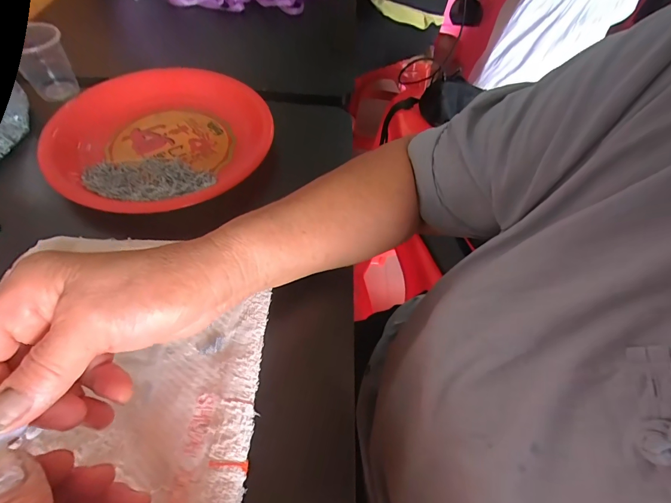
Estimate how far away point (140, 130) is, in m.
0.381
